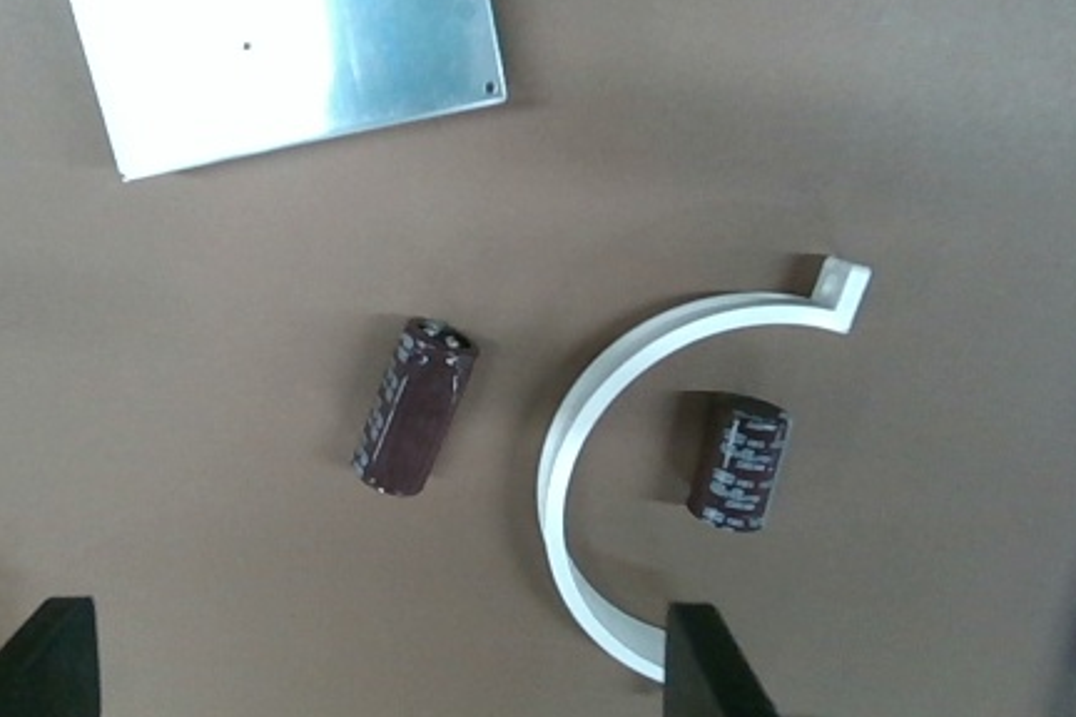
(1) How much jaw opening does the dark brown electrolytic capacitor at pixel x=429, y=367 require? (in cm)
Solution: About 2.8 cm
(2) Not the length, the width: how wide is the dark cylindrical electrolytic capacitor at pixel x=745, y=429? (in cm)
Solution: About 2.7 cm
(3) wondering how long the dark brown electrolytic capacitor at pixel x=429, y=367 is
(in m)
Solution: About 0.066 m
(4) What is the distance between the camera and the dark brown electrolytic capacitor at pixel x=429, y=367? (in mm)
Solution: About 351 mm
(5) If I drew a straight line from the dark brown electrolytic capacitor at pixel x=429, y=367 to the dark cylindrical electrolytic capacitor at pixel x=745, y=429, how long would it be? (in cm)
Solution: About 12.0 cm
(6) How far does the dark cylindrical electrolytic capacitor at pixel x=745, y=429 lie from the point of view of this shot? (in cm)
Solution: About 35.7 cm
